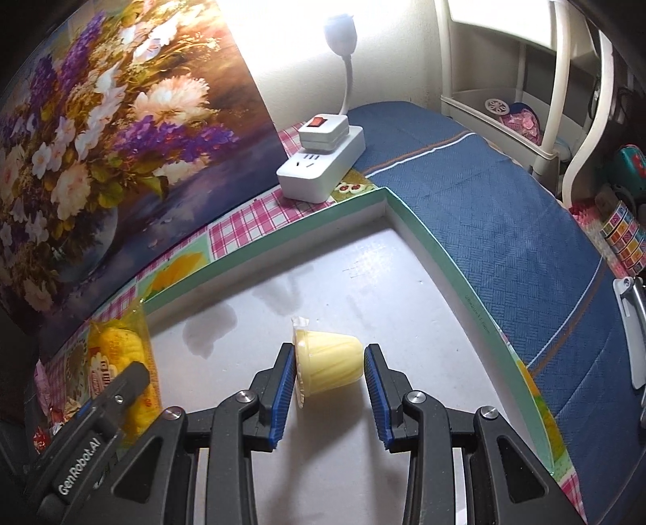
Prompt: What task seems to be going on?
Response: The gripper seems to be picking up or placing a small yellow item in a shallow tray.

Prompt: Can you see whether the tray floor at (363, 282) or the white power strip at (323, 161) is farther from the camera?
Response: white power strip

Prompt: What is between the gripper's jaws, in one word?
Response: Cup

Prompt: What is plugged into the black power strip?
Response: The power strip is white; a white plug with a red switch is on it.

